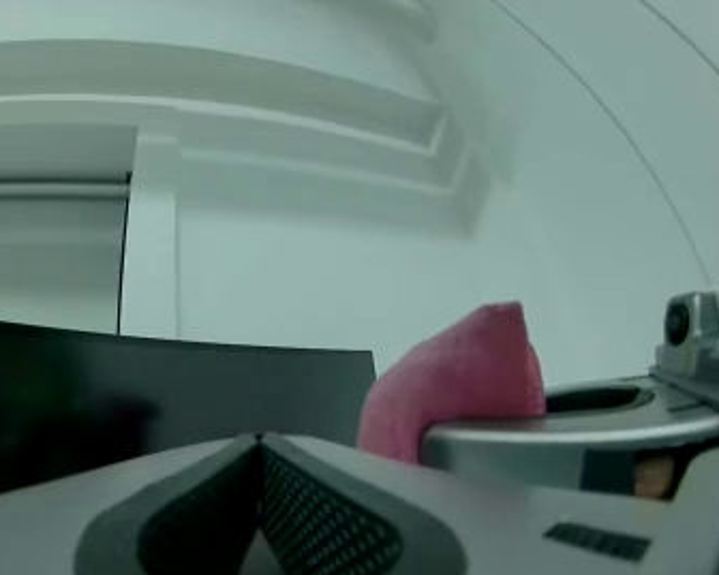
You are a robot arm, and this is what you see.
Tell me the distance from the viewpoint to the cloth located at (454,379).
4.9in.
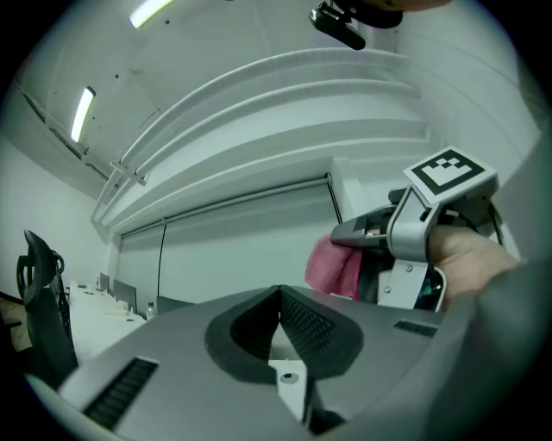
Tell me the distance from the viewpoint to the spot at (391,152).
25.6in.
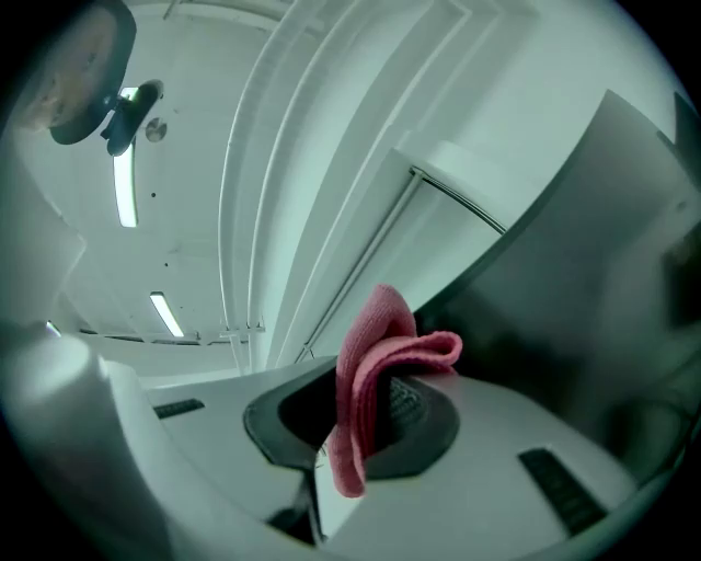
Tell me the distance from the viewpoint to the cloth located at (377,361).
3.0in.
